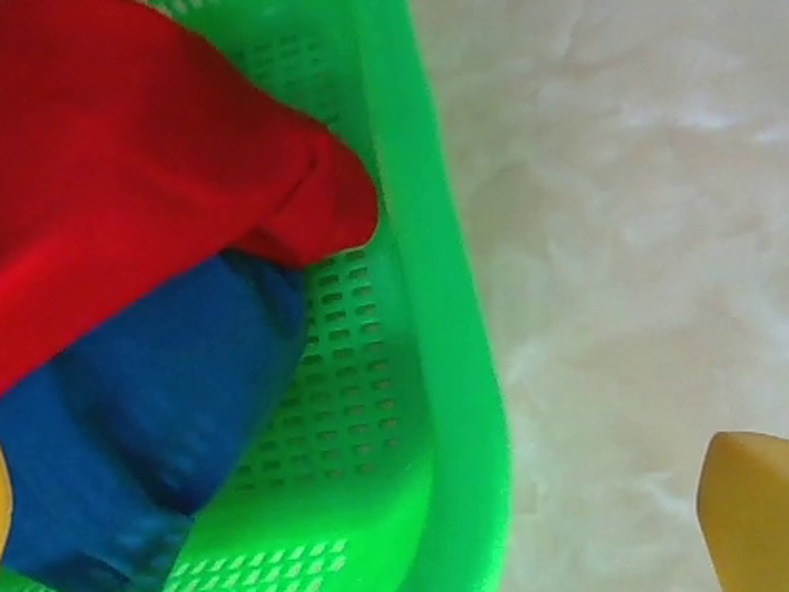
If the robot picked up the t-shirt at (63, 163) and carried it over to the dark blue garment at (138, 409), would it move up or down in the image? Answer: Down
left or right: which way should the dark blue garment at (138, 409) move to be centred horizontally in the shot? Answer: Right
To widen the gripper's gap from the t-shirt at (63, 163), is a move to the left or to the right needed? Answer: Right
